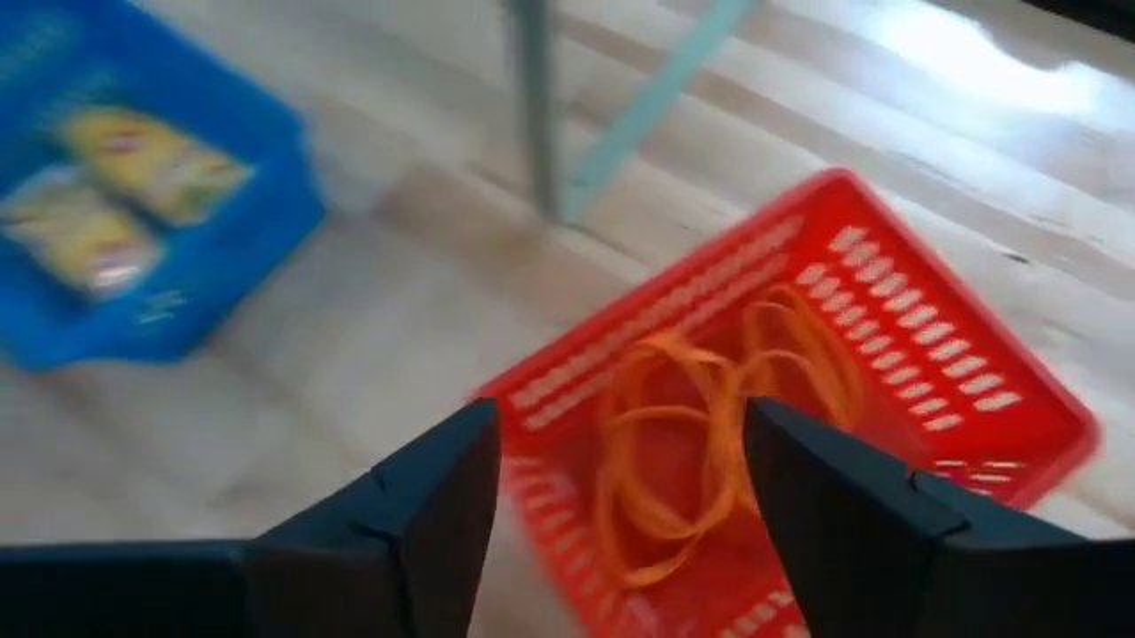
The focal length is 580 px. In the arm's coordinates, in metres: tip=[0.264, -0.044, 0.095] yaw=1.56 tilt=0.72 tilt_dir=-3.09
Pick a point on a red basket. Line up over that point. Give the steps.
Red basket: pixel (979, 417)
Spot straight below the gripper: (624, 469)
Error right in the picture ≈ 0.119 m
Error up in the picture ≈ 0.014 m
Picture right, in the arm's axes = (cos(yaw), sin(yaw)) = (cos(1.56), sin(1.56)) = (0.011, 1.000)
Picture up, in the arm's axes = (-sin(yaw), cos(yaw)) = (-1.000, 0.011)
Move = error right * picture right + error up * picture up = 0.119 * (0.011, 1.000) + 0.014 * (-1.000, 0.011) = (-0.013, 0.119) m
New position = tip + move = (0.264, -0.044) + (-0.013, 0.119) = (0.251, 0.075) m
Distance to move = sqrt((-0.013)^2 + 0.119^2) = 0.120 m
Lined up to begin with (within 0.02 m)? 0.120 >= 0.02, so no
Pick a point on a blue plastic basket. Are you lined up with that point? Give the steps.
Blue plastic basket: pixel (89, 52)
Spot straight below the gripper: (624, 469)
Error right in the picture ≈ -0.234 m
Error up in the picture ≈ 0.178 m
Picture right, in the arm's axes = (cos(yaw), sin(yaw)) = (cos(1.56), sin(1.56)) = (0.011, 1.000)
Picture up, in the arm's axes = (-sin(yaw), cos(yaw)) = (-1.000, 0.011)
Move = error right * picture right + error up * picture up = -0.234 * (0.011, 1.000) + 0.178 * (-1.000, 0.011) = (-0.181, -0.232) m
New position = tip + move = (0.264, -0.044) + (-0.181, -0.232) = (0.083, -0.276) m
Distance to move = sqrt((-0.181)^2 + (-0.232)^2) = 0.294 m
Lined up (within 0.02 m)? 0.294 >= 0.02, so no
